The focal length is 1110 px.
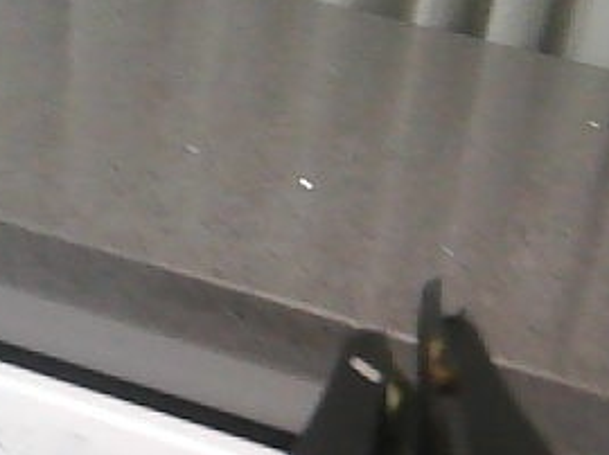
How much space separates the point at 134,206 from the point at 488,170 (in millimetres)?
270

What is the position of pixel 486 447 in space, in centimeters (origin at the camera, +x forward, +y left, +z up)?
(8.9, -1.4, -1.7)

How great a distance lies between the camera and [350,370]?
10.2 centimetres

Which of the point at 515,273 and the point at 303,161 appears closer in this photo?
the point at 515,273

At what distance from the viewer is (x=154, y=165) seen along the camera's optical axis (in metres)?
0.73

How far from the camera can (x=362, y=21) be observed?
115.3 centimetres

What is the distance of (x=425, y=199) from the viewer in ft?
2.42

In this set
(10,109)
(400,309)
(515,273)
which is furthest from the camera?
(10,109)

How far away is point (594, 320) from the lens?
615mm

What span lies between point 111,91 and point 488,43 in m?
0.45

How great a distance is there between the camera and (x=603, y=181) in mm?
816

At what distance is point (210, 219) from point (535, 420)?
0.744ft

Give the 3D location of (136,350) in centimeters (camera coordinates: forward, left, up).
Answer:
(65.3, 9.5, -6.9)

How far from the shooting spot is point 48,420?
2.096ft

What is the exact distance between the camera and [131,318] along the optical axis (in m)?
0.64

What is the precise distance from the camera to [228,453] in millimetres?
630

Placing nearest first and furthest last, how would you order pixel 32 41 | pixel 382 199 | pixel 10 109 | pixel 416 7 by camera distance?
1. pixel 382 199
2. pixel 10 109
3. pixel 32 41
4. pixel 416 7

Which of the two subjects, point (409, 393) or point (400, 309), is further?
point (400, 309)

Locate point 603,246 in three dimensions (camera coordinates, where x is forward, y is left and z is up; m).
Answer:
(0.707, -0.192, -0.013)

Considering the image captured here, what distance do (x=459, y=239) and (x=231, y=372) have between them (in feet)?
0.54

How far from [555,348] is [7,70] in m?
0.48

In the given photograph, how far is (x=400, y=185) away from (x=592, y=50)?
465 millimetres

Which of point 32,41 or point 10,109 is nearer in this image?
point 10,109
